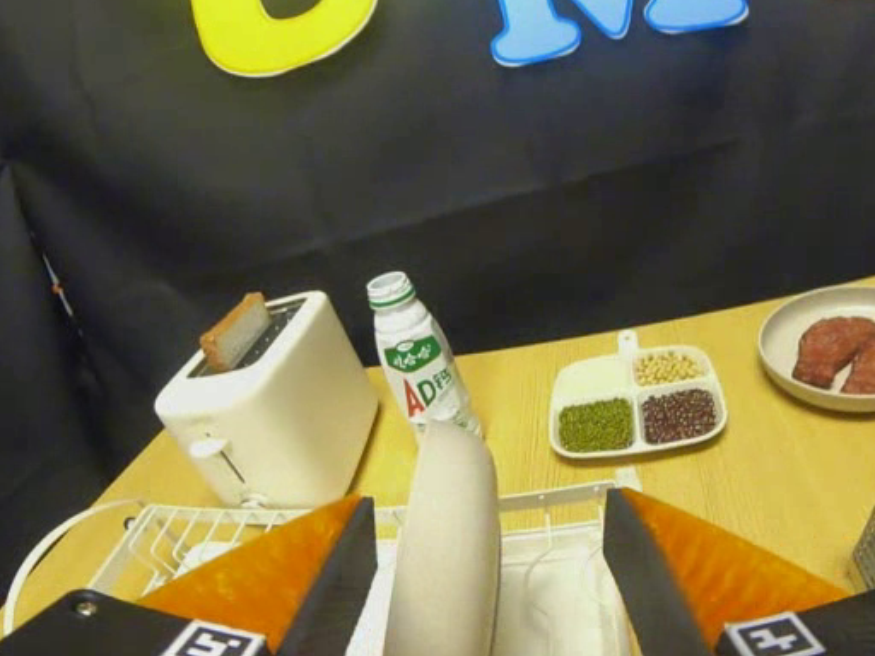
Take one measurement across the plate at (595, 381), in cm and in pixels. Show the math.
True size ≈ 14.5 cm
Edge pixels: (550, 401), (720, 382)
Apparent size = √((720 - 550)² + (401 - 382)²) = 171 px
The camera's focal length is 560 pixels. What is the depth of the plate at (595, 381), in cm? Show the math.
Depth = focal length × true size / apparent size = 560 × 14.5 / 171 = 47.5 cm
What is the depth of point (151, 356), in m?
0.764
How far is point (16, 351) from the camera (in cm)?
63.2
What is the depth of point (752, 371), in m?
0.447
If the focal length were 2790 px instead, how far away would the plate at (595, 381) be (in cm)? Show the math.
Depth = focal length × true size / apparent size = 2790 × 14.5 / 171 = 236.6 cm
